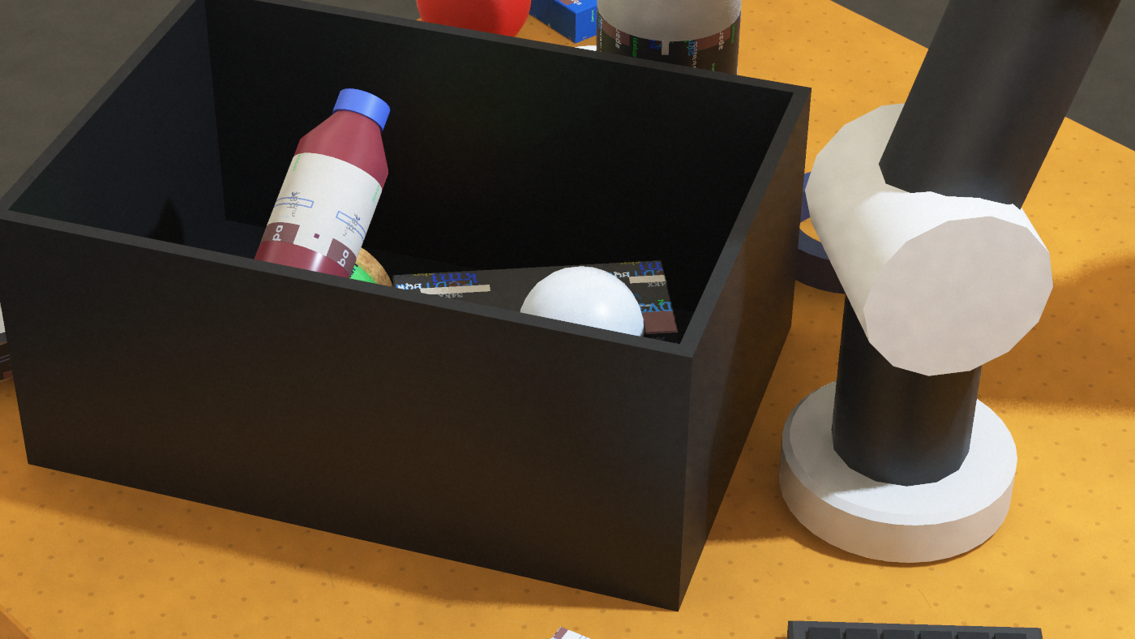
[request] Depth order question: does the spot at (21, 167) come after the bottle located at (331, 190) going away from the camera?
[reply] yes
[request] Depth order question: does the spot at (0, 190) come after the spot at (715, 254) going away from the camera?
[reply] yes
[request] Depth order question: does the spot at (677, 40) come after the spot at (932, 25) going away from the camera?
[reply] no
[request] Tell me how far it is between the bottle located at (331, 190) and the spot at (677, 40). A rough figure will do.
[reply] 25 centimetres
